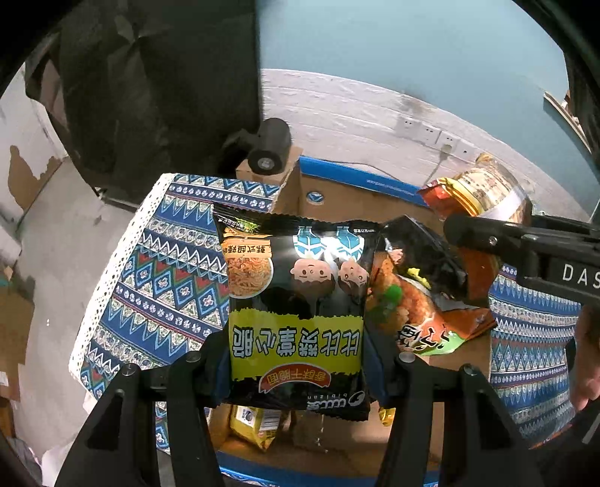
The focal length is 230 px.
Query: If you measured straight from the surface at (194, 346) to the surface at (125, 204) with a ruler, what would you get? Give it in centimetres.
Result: 92.4 cm
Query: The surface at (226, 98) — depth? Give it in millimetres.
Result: 524 mm
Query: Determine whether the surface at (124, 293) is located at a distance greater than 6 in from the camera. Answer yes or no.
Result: yes
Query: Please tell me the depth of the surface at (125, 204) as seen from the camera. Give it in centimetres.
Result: 81.0 cm
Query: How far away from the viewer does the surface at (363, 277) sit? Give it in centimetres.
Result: 10.5 cm
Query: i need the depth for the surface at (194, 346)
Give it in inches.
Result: 9.9 in
